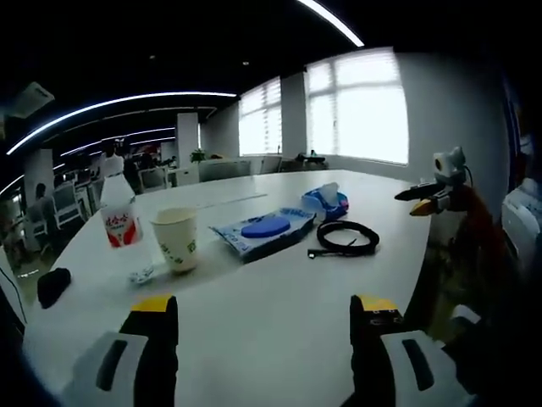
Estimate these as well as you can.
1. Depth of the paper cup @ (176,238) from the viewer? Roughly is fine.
0.22 meters
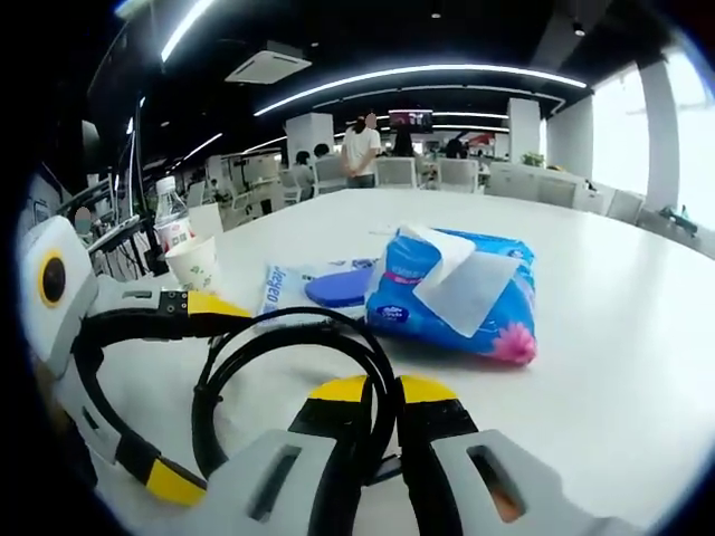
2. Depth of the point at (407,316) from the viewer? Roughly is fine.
0.18 meters
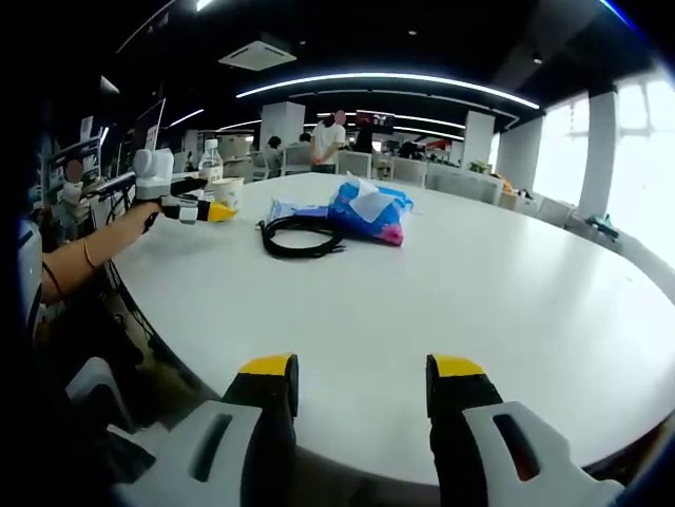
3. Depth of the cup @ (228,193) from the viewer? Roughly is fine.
0.39 meters
